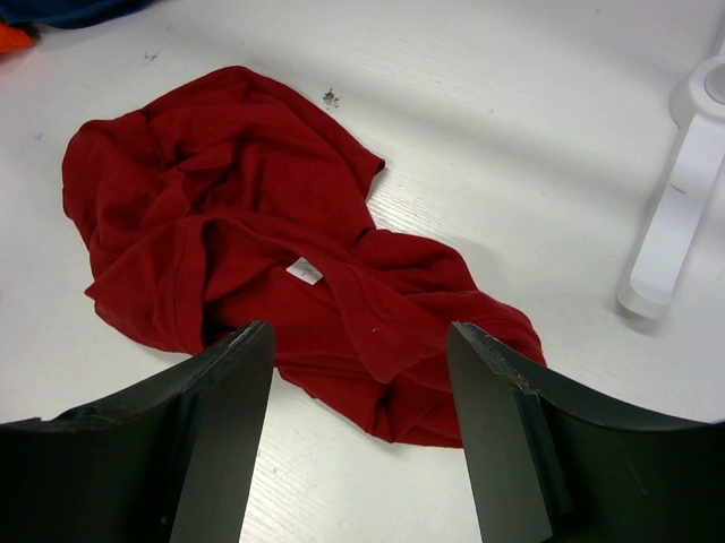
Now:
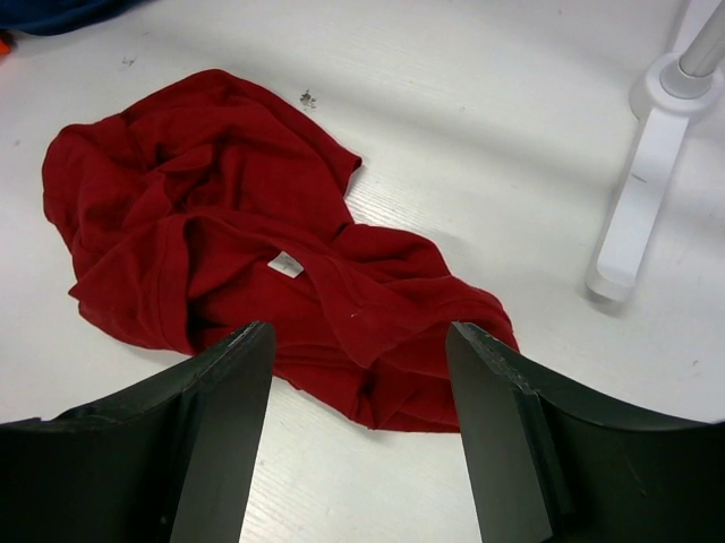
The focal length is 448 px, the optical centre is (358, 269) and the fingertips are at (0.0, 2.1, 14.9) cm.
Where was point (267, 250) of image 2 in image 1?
[286, 255]
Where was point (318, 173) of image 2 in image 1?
[340, 175]
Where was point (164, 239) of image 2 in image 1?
[182, 240]
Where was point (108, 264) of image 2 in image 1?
[125, 264]
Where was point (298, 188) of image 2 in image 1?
[319, 190]
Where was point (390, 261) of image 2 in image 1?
[412, 270]
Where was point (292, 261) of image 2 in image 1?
[311, 268]
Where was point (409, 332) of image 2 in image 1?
[433, 349]
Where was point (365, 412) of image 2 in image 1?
[382, 424]
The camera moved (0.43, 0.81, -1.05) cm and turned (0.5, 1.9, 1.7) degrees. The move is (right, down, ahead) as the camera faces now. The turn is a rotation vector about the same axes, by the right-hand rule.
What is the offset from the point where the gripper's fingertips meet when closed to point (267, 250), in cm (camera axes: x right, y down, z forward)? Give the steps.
In image 1: (286, 255)
Lens distortion: small
Corrected for the turn = (286, 255) rotated by (-0.5, -1.9, -1.7) degrees = (270, 261)
Shift in y = 261 - 250 = 11 px
Pixels from centre = 261 - 269 = -8 px
Depth = (focal length * move down - pixels from centre * move ahead) / shift = (448 * 0.81 - (-8) * (-1.05)) / 11 = (362.88 - 8.4) / 11 = 354.48 / 11 = 32.2 cm
Right of the camera = (x - centre x) * depth / focal length = (267 - 358) * 32.2 / 448 = -6.5 cm
Down from the camera = (y - centre y) * depth / focal length = (250 - 269) * 32.2 / 448 = -1.4 cm
Offset = (right, down, depth) - fingertips = (-6.5, -1.4, 32.2) - (0.0, 2.1, 14.9) = (-6.5, -3.5, 17.3) cm
Between the fingers? no
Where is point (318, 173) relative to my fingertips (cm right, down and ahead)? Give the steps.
In image 1: (340, 175)
Lens distortion: small
Corrected for the turn = (340, 175) rotated by (-0.5, -1.9, -1.7) degrees = (322, 180)
Shift in y = 180 - 173 = 7 px, too small to triangulate
Depth ~ 37.8 cm
Right of the camera = (x - centre x) * depth / focal length = (318 - 358) * 37.8 / 448 = -3.4 cm
Down from the camera = (y - centre y) * depth / focal length = (173 - 269) * 37.8 / 448 = -8.1 cm
Offset = (right, down, depth) - fingertips = (-3.4, -8.1, 37.8) - (0.0, 2.1, 14.9) = (-3.4, -10.2, 22.9) cm
Between the fingers? no
